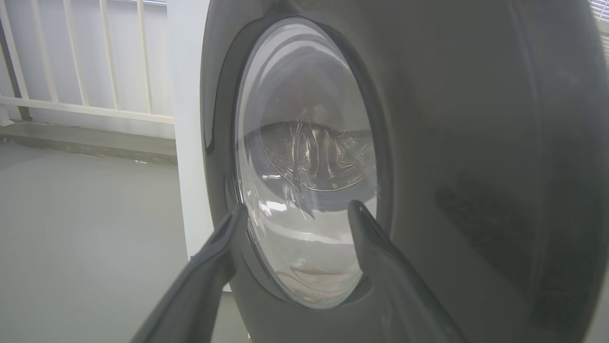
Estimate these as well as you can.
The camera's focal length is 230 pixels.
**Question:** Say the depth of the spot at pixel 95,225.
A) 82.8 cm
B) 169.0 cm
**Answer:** A

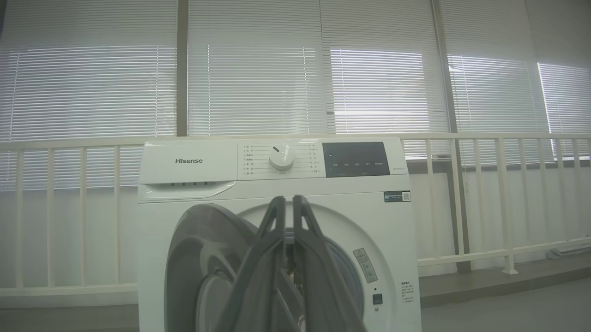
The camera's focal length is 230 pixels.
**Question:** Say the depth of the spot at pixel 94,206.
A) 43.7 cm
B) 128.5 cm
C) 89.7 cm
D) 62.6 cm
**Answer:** B

